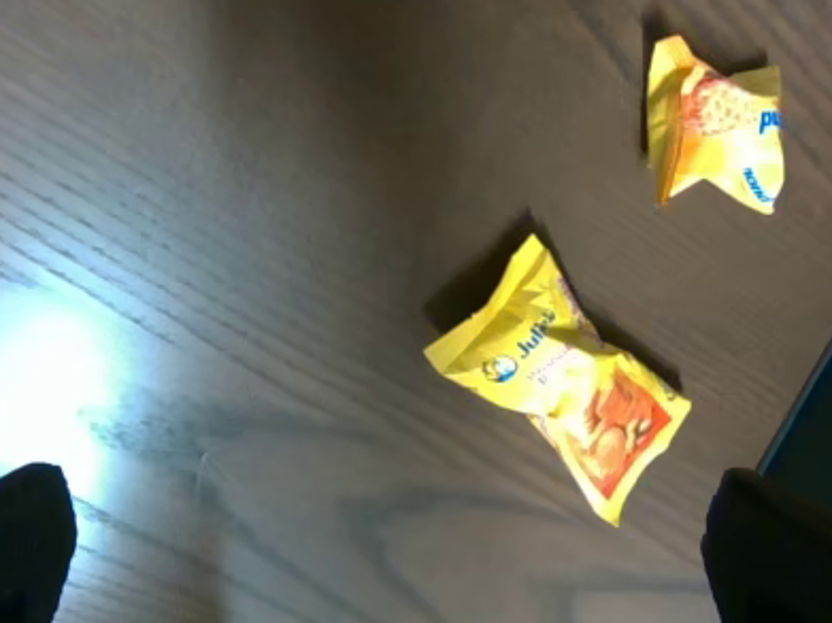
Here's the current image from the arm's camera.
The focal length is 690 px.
measured depth of the gummy bag seen at (522, 354) = 27 centimeters
the gummy bag seen at (522, 354) left-right offset = 5 centimeters right
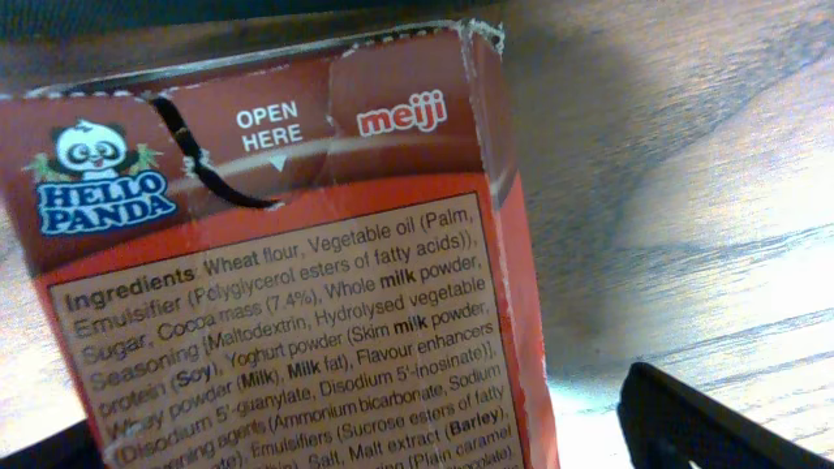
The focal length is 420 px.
measured depth of the red-labelled packet = 6 centimeters
